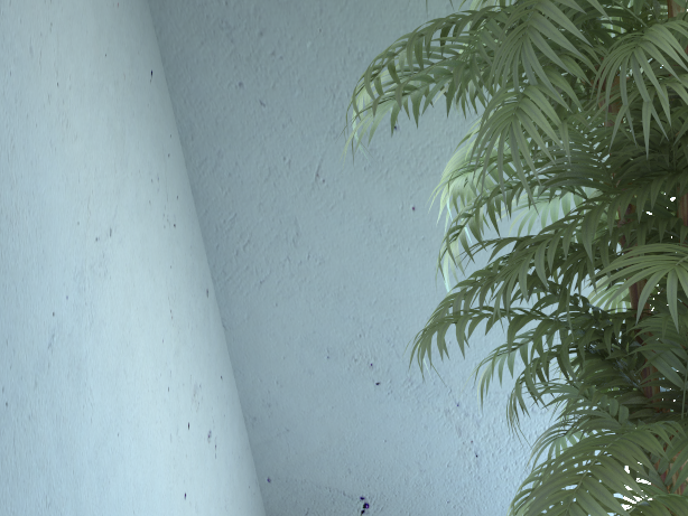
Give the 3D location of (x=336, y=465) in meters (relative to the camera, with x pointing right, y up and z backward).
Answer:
(-0.02, -0.63, -3.01)

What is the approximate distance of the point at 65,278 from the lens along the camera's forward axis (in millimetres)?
1781

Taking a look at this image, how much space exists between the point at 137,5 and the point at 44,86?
0.53 m

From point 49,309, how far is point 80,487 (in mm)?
335

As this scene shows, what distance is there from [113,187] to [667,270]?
126cm

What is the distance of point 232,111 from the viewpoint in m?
2.39

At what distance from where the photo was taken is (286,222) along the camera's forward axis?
2.54 metres

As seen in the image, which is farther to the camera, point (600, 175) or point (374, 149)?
point (374, 149)

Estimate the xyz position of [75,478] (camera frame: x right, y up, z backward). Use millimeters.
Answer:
(-472, -391, -1786)

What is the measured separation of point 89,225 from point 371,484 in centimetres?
148

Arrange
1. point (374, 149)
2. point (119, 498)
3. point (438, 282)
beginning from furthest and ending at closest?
1. point (438, 282)
2. point (374, 149)
3. point (119, 498)

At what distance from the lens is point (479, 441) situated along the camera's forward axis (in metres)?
2.89

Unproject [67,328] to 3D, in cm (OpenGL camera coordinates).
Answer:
(-48, -12, -178)

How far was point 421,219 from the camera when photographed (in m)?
2.50

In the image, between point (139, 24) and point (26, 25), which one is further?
point (139, 24)

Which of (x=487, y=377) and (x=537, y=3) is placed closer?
(x=537, y=3)

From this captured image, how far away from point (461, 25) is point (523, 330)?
1.27 m

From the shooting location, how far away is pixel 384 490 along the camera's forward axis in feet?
10.0

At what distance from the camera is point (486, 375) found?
1686mm

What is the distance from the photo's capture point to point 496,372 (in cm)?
274

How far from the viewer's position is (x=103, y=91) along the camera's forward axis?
1.99 metres

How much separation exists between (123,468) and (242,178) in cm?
80

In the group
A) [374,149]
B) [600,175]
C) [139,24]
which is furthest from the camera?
[374,149]
